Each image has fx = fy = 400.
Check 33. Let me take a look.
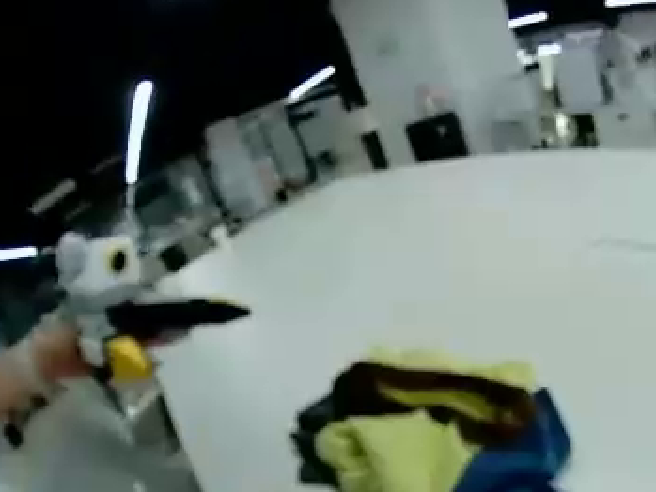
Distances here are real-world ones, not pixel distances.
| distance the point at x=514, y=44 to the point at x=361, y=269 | 3.156 meters |
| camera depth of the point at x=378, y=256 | 0.731 meters |
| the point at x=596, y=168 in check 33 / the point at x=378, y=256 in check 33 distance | 0.577 meters |
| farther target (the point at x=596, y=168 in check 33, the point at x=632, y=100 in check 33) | The point at x=632, y=100 in check 33 |
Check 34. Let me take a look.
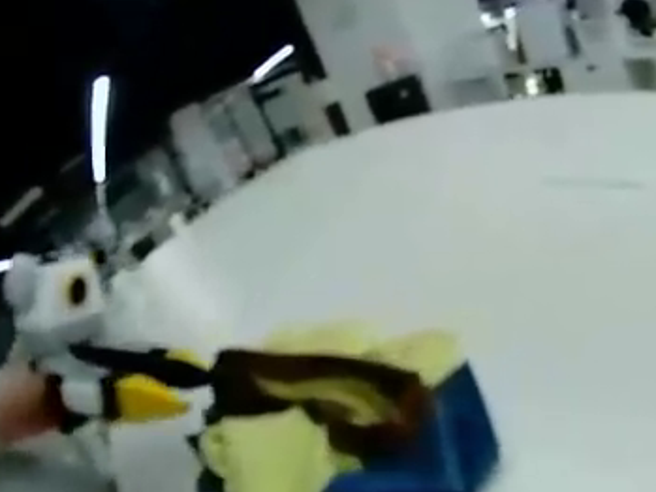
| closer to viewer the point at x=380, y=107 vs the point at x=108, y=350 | The point at x=108, y=350 |
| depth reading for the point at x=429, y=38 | 2.532 meters |
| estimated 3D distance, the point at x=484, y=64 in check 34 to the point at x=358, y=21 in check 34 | 1.008 meters |
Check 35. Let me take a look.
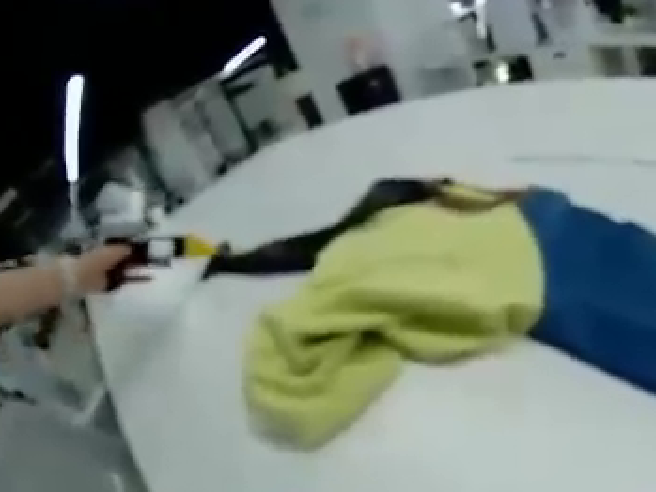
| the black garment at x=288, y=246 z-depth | 0.530 meters |
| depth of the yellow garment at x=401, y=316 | 0.266 meters |
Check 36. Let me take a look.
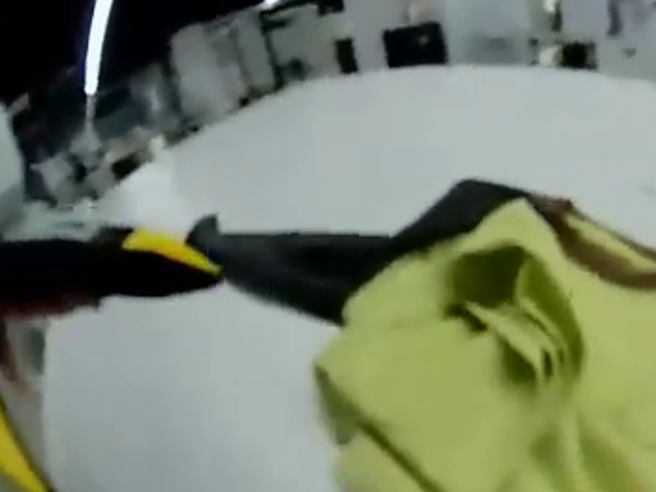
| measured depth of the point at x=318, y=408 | 0.211 meters |
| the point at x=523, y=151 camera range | 0.415 meters |
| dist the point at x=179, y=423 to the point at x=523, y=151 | 0.439 meters |
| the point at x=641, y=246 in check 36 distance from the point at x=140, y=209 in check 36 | 0.872 meters |
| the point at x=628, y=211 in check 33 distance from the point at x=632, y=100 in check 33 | 1.975 meters |
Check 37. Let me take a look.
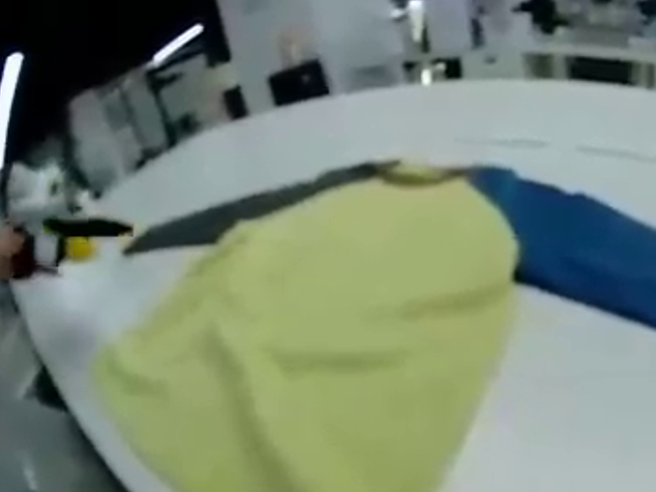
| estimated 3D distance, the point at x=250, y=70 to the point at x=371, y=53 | 1.004 meters |
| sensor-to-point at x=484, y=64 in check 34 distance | 2.327 meters |
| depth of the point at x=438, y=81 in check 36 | 0.905 meters |
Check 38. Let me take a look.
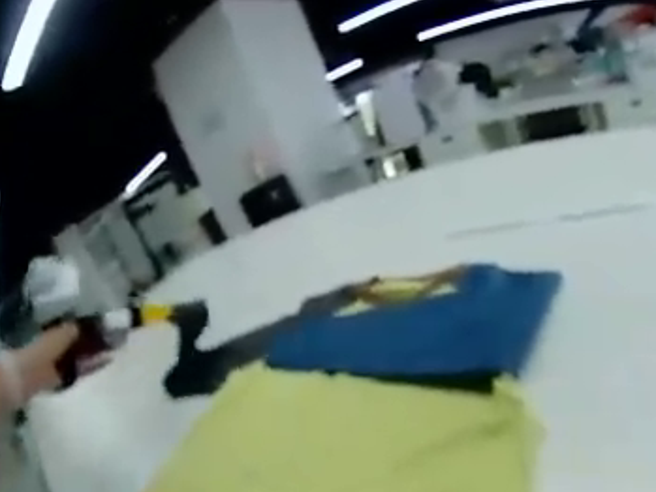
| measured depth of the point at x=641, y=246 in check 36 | 0.221 meters |
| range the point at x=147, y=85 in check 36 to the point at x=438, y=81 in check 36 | 5.152 meters |
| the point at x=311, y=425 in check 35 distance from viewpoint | 0.242 meters |
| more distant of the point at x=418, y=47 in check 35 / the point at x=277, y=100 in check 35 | The point at x=277, y=100 in check 35 |
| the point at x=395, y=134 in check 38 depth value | 2.573 meters |
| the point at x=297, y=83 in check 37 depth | 2.663 meters |
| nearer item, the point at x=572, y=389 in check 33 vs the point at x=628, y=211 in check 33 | The point at x=572, y=389 in check 33 |
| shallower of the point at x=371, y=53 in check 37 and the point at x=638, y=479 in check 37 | The point at x=638, y=479 in check 37 |
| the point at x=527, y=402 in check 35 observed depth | 0.188 meters |
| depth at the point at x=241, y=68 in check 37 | 3.067 meters |
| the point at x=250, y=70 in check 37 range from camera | 3.033 meters |
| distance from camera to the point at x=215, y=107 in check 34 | 5.519 meters |
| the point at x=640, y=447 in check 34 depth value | 0.122 meters |
